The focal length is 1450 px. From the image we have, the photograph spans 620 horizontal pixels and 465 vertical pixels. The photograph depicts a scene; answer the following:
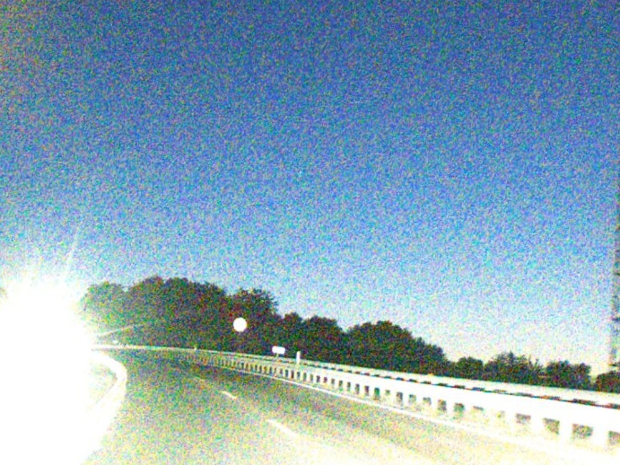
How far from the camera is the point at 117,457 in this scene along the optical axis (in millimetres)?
19715

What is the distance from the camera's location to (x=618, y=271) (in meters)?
67.3

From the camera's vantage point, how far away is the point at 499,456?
20782 millimetres

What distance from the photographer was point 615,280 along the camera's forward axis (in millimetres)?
67297

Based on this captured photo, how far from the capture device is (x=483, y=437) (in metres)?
25.5

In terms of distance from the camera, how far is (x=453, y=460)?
19881mm
